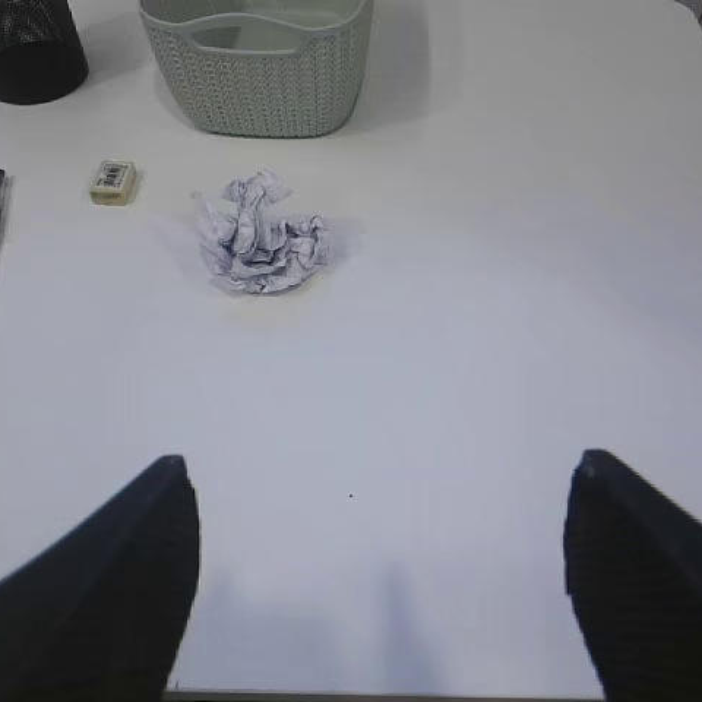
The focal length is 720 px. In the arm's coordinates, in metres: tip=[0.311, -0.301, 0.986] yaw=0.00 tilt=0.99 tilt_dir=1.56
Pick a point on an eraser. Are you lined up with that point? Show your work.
Eraser: at (113, 186)
Where the gripper would land if lowered straight down: (359, 661)
Offset right in the picture ≈ -0.163 m
Offset up in the picture ≈ 0.290 m
Picture right, in the arm's axes = (cos(yaw), sin(yaw)) = (cos(0.00), sin(0.00)) = (1.000, 0.000)
Picture up, in the arm's axes = (-sin(yaw), cos(yaw)) = (0.000, 1.000)
Move = offset right · picture right + offset up · picture up = -0.163 · (1.000, 0.000) + 0.290 · (0.000, 1.000) = (-0.163, 0.290) m
Target = tip + move = (0.311, -0.301) + (-0.163, 0.290) = (0.148, -0.011) m
Distance to move = √((-0.163)² + 0.290²) = 0.333 m
Lined up (within 0.02 m)? 0.333 ≥ 0.02, so no
